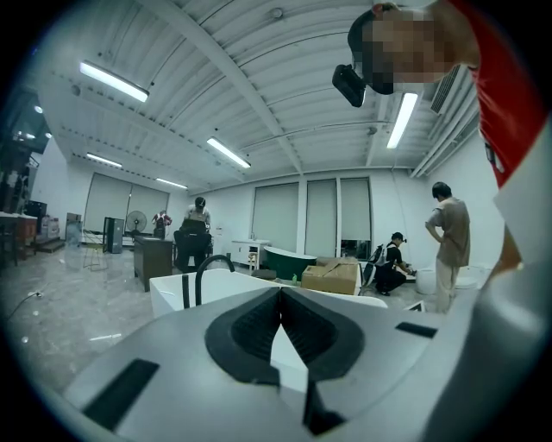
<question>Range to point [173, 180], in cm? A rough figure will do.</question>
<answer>~396 centimetres</answer>
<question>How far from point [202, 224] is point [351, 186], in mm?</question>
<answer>~3433 millimetres</answer>
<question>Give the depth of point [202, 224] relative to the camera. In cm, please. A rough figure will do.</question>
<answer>~166 centimetres</answer>
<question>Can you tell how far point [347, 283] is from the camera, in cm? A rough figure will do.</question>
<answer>~157 centimetres</answer>
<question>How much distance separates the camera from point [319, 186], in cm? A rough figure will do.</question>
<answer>~342 centimetres</answer>
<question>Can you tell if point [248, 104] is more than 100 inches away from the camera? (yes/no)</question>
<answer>no</answer>
